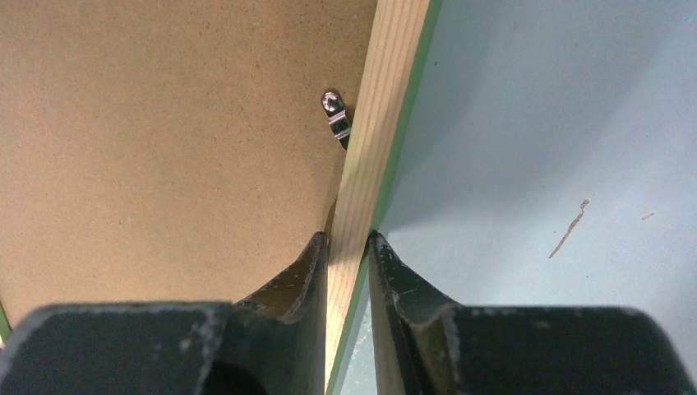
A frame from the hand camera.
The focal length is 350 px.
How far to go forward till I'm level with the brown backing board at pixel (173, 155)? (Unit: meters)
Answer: ~0.041m.
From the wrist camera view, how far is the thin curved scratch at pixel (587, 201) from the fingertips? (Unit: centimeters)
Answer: ~8.8cm.
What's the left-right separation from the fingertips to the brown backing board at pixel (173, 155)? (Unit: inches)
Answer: 3.4in to the left.
